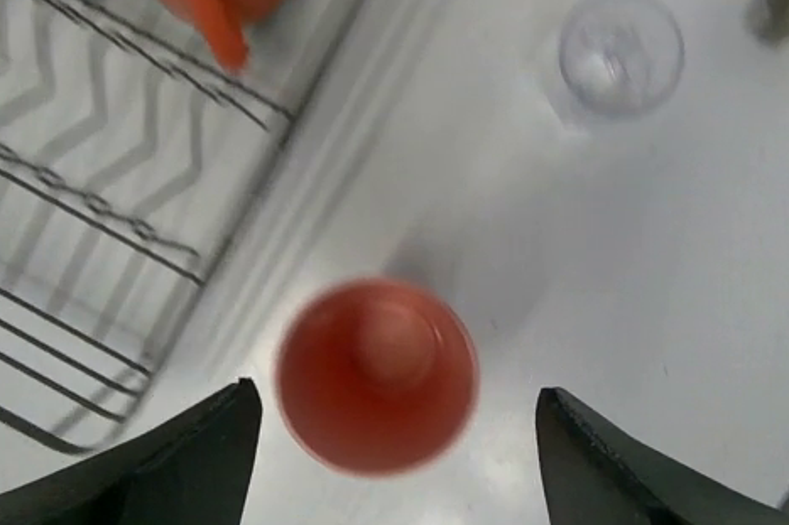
**Question:** How far forward along the approach axis does the dish rack at (76, 162) sit relative to the gripper's fingertips?
**Answer:** 244 mm

**Question:** My fingers vs the dish rack at (76, 162): how far apart, left to right?
**Answer:** left 208 mm

